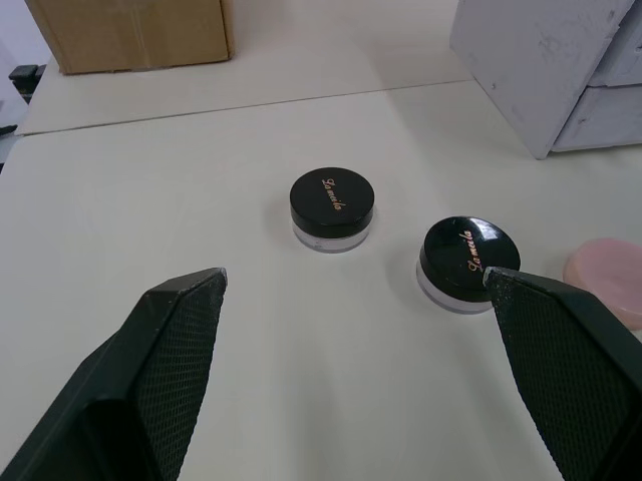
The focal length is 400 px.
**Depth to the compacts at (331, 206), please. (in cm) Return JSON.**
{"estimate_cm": 23.7}

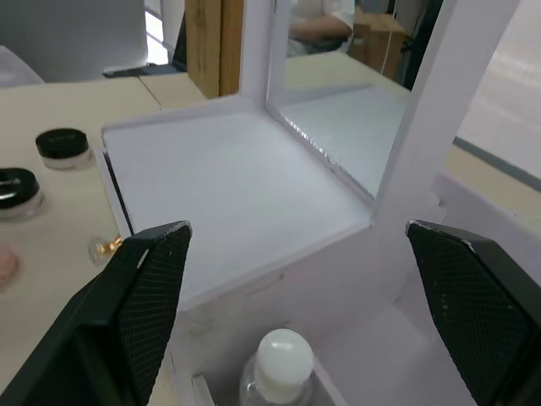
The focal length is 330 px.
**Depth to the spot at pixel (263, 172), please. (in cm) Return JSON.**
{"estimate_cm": 21.4}

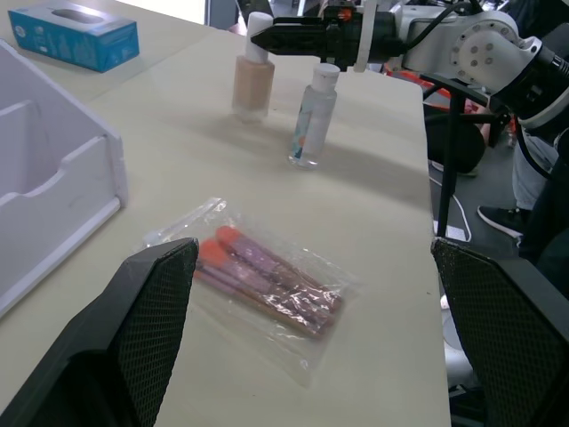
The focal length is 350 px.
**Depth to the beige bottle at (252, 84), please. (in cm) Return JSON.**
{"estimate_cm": 38.8}

